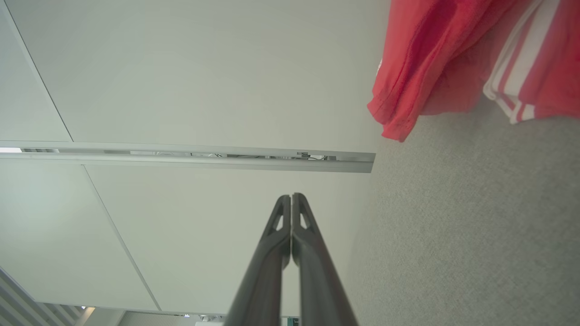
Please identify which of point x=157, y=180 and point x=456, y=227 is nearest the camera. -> Point x=456, y=227.
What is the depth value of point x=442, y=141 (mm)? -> 204 millimeters.
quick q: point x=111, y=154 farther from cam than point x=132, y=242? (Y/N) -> N.
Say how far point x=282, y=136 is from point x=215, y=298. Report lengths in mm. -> 901 millimeters.
